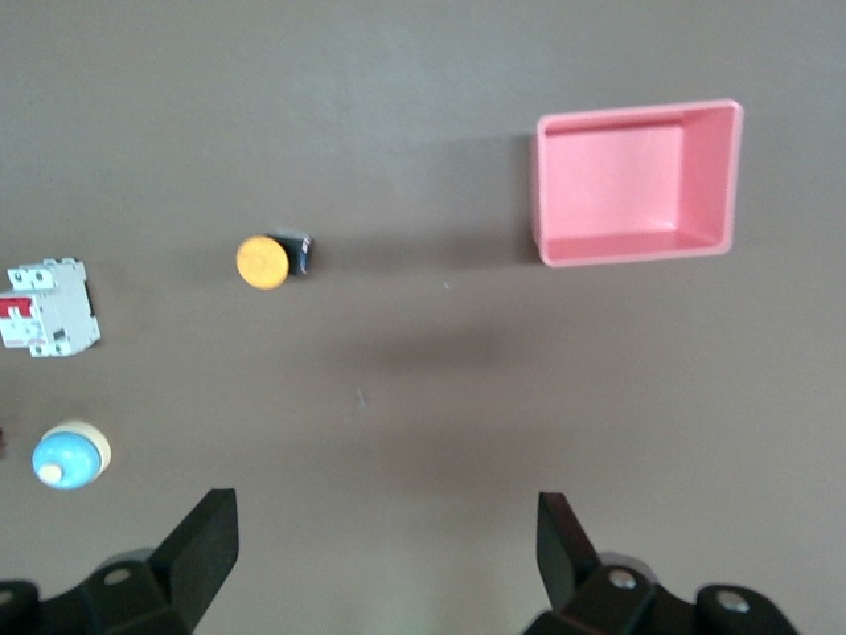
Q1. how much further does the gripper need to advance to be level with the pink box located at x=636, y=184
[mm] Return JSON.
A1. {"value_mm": 293}

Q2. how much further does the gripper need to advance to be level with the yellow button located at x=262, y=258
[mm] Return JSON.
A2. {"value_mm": 228}

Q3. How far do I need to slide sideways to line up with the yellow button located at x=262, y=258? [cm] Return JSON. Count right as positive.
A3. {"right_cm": -11}

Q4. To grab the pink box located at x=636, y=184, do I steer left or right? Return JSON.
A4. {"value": "right"}

